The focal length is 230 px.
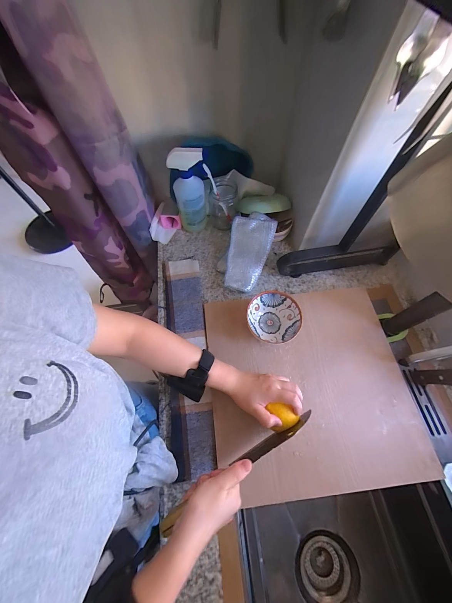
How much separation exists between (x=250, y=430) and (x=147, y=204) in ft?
1.88

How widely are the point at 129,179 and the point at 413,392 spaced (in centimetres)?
74.0

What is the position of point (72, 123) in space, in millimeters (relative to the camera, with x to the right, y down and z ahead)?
(-268, -309, 399)

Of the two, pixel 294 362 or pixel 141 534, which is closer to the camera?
pixel 141 534

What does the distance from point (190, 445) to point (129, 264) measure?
0.55 meters

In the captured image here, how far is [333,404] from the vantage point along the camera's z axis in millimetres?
441

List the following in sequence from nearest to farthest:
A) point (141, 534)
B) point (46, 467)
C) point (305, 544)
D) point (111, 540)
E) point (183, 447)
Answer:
point (46, 467), point (111, 540), point (141, 534), point (183, 447), point (305, 544)

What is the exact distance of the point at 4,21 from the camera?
303 millimetres

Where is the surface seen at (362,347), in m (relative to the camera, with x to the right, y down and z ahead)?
(0.290, 0.097, 0.489)

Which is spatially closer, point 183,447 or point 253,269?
point 183,447

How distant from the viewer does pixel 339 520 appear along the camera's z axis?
1.897 ft

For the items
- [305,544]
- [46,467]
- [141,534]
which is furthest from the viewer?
[305,544]

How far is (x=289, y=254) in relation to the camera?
20.37 inches

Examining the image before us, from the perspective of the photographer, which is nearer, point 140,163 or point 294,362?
point 294,362

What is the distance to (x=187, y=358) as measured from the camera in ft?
1.23

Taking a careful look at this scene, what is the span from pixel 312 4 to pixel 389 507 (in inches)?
41.71

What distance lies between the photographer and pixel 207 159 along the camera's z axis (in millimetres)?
525

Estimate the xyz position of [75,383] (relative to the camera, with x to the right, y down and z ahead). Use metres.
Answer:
(-0.138, 0.075, 0.210)

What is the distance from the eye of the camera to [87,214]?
52.6 cm

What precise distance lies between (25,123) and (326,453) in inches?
29.69

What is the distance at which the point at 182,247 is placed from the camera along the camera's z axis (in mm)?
621

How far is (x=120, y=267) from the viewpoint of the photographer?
0.68 meters

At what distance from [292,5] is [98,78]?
34.0cm
